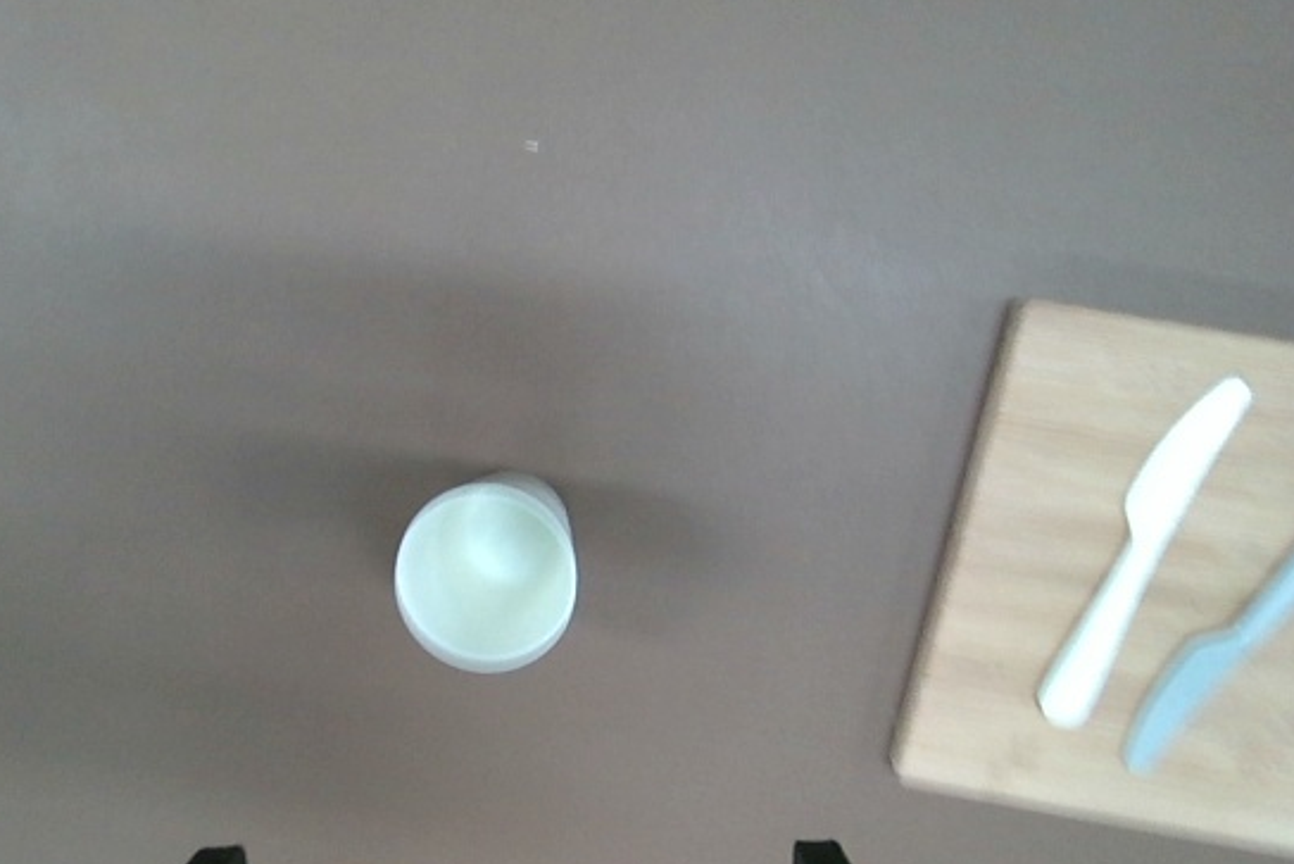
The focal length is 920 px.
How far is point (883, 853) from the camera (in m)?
0.481
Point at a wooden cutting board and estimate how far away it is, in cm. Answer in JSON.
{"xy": [1090, 384], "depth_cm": 41.2}
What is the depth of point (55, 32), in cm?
41.6
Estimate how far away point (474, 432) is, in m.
0.446
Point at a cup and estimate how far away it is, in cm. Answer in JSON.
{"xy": [488, 551], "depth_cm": 43.2}
